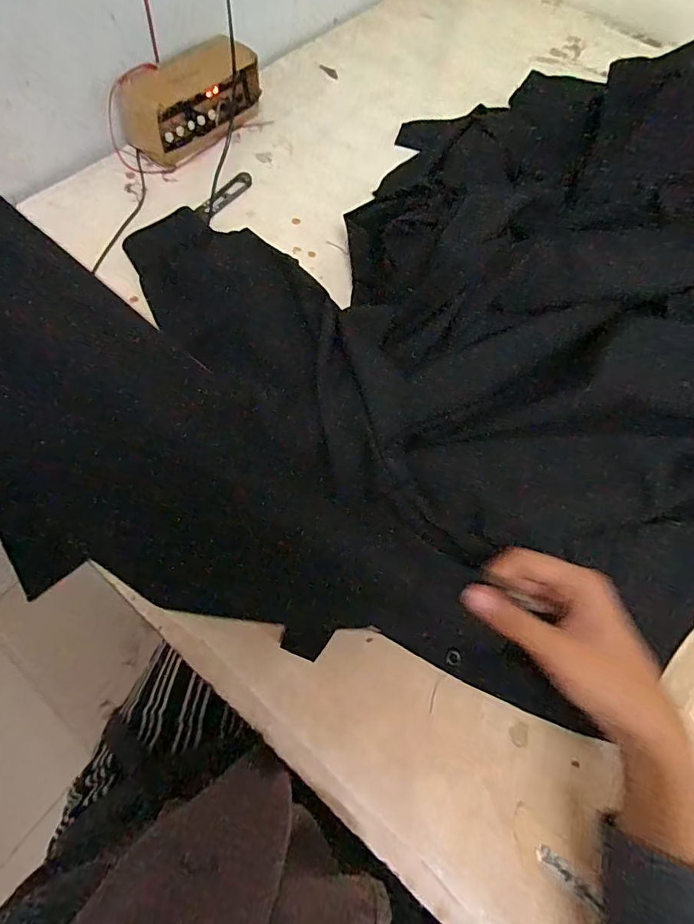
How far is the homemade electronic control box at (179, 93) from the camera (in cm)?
63.2
